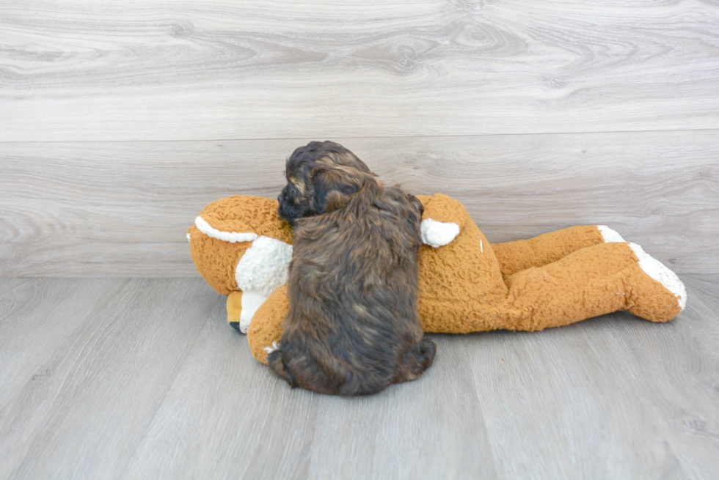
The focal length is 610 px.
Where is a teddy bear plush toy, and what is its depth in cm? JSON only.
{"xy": [444, 274], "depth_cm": 72.4}
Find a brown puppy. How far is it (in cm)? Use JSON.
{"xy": [348, 278], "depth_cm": 62.9}
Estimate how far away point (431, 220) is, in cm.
70.3
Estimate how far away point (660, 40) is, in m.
0.800
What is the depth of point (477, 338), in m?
0.745
